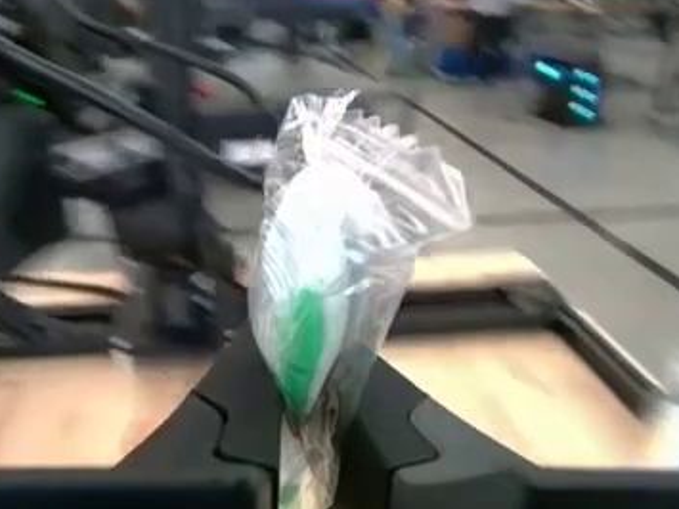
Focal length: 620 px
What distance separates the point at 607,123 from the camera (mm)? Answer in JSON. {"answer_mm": 4867}
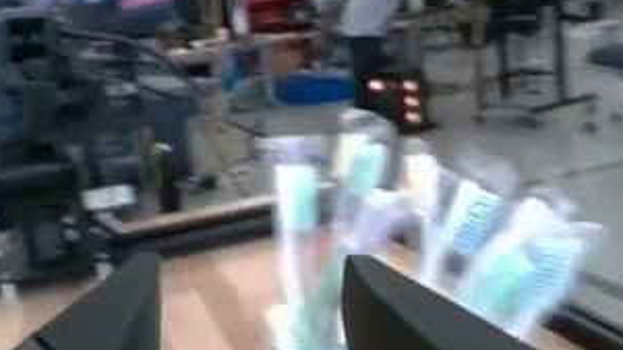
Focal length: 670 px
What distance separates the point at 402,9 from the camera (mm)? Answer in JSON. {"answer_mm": 5312}
